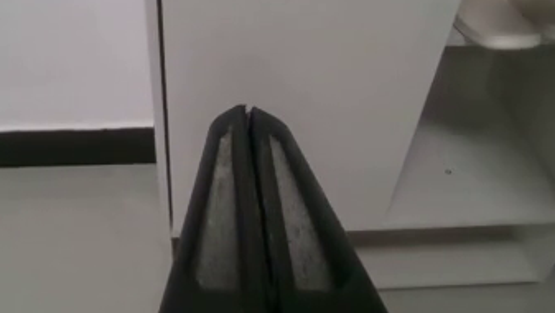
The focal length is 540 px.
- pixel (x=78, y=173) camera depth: 37.1 in
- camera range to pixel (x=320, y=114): 22.9 in
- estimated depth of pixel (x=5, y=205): 34.5 in
